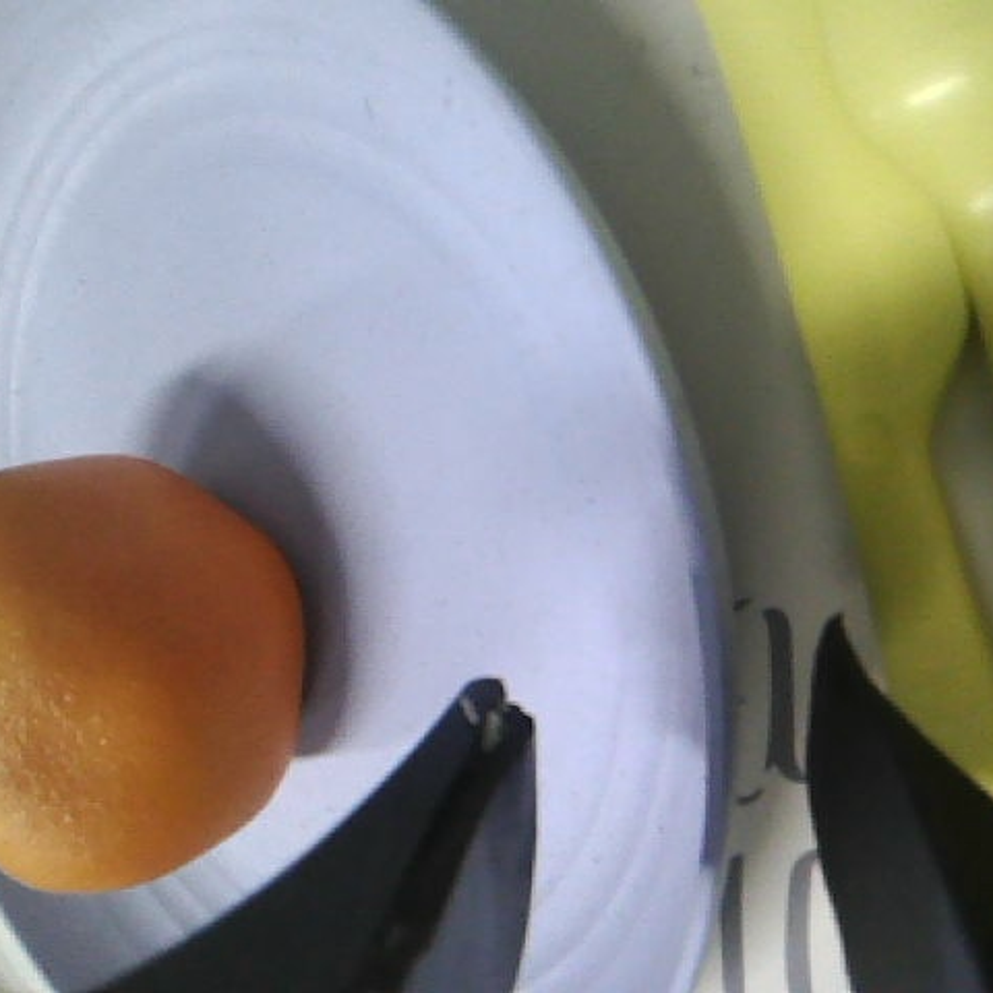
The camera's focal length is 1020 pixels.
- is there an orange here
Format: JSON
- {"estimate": true}
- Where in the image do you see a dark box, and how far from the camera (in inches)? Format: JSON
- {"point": null, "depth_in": null}
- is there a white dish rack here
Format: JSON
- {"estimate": false}
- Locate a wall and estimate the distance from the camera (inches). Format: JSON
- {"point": null, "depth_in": null}
